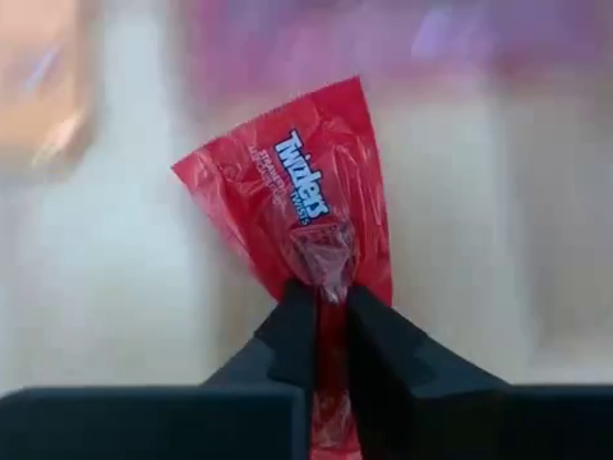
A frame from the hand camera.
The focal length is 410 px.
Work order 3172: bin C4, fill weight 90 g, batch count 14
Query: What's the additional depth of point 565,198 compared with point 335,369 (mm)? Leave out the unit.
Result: 66
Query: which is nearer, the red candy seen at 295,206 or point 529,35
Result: red candy seen at 295,206
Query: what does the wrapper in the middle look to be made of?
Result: It looks like thin, shiny plastic film.
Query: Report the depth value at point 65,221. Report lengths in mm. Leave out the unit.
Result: 109
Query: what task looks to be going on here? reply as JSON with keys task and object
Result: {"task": "grasping or picking up", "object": "red Twizzlers packet"}
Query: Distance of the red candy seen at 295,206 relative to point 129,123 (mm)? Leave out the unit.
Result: 52
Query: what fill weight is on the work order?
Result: The fill weight is 90 g.
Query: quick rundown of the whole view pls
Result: A dark gripper at the bottom of the frame is holding a red Twizzlers Twists wrapper. Behind it is a blurry pale surface, with something purple along the top and something orange in the top left corner.
